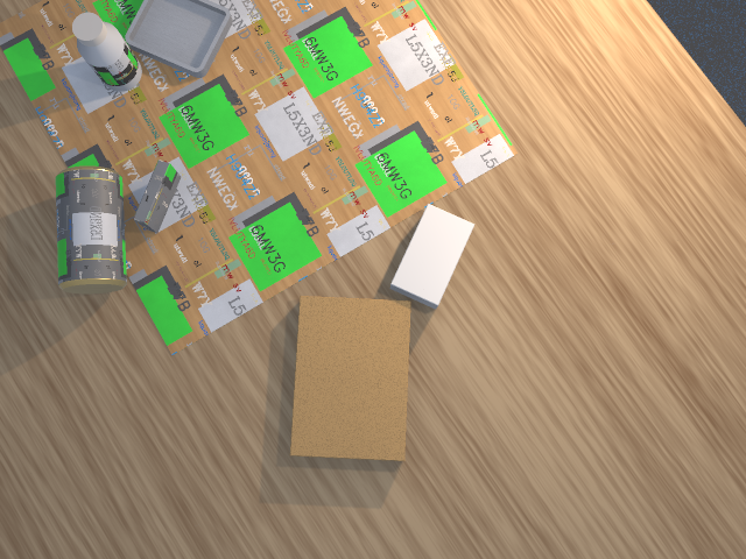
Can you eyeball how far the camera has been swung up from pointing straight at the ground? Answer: 9 deg
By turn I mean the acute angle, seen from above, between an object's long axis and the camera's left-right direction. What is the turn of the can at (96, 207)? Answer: 85 deg
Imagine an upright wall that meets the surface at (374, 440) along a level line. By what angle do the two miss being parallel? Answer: 90 deg
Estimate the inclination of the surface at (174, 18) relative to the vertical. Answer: 90 deg
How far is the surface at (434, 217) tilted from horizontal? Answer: 0 deg
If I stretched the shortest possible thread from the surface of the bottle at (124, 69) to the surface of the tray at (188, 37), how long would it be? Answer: 0.6 centimetres
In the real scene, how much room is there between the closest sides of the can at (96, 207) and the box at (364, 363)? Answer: 17.9 centimetres
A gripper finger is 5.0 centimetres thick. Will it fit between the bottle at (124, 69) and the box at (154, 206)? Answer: Yes
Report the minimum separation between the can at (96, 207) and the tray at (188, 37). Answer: 13.9 centimetres
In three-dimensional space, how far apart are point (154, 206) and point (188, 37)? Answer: 20.9 centimetres
